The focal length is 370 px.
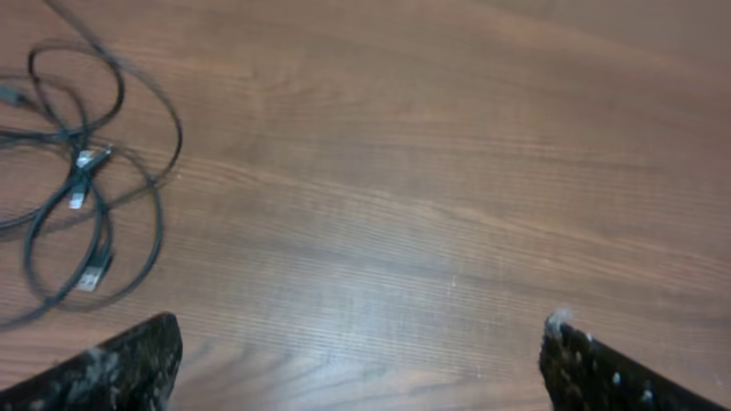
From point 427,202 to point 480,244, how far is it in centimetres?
6.8

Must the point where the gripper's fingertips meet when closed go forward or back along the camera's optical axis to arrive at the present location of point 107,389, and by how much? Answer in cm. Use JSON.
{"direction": "back", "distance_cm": 2.6}

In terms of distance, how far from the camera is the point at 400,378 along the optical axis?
30.4 cm

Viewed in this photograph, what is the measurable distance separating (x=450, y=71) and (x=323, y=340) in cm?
36.7

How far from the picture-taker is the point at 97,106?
34.9 centimetres

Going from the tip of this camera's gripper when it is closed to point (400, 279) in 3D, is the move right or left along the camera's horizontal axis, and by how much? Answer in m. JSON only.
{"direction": "right", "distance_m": 0.032}

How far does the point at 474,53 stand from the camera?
509 mm

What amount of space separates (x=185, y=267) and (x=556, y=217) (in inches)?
14.97

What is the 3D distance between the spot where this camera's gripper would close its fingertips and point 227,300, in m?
0.238

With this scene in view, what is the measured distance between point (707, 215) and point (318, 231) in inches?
19.61

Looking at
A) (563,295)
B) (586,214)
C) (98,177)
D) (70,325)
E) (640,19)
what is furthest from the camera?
(640,19)

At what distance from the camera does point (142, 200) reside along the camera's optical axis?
0.320m

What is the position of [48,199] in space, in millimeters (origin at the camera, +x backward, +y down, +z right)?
(-298, -6, -258)

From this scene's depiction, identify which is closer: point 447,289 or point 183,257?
point 183,257

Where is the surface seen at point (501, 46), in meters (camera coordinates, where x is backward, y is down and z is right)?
(-0.530, -0.230, 0.195)

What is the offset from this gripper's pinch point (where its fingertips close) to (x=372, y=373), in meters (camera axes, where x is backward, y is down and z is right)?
(-0.205, 0.102, 0.006)

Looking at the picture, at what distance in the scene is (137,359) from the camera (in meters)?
0.077

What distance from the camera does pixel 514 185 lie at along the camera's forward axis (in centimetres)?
42.0

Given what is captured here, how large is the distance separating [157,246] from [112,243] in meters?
0.034

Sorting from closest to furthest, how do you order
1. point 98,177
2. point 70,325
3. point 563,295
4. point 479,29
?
point 70,325, point 98,177, point 563,295, point 479,29

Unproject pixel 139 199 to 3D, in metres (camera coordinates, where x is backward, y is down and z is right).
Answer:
(-0.320, -0.006, -0.197)

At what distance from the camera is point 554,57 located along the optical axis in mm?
547

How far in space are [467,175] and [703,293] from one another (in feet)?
0.975

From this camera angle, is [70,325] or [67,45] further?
[67,45]

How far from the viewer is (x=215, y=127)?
0.368 m

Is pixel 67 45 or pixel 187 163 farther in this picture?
pixel 67 45

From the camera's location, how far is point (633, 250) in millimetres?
418
